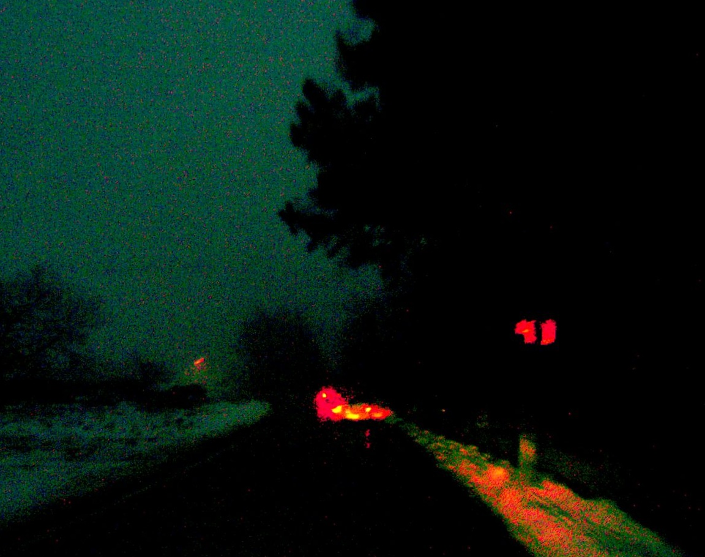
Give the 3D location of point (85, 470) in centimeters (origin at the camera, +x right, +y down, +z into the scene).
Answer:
(-466, 341, 1038)

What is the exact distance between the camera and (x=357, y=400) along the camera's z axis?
23231mm

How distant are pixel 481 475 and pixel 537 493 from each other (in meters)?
1.60

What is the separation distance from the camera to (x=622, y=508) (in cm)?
614

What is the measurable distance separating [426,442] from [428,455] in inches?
112

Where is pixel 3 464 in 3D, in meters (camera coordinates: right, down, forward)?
(-6.04, 3.27, 10.31)

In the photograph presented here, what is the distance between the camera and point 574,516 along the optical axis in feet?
20.3

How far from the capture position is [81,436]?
17880mm

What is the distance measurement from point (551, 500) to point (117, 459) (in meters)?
8.92

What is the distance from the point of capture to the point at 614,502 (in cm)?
640

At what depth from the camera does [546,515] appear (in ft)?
20.1

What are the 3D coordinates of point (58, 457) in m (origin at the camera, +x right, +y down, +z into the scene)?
(-5.72, 3.53, 11.57)

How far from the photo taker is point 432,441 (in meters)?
15.2

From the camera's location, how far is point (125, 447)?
48.2 ft

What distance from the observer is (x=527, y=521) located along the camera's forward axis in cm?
615
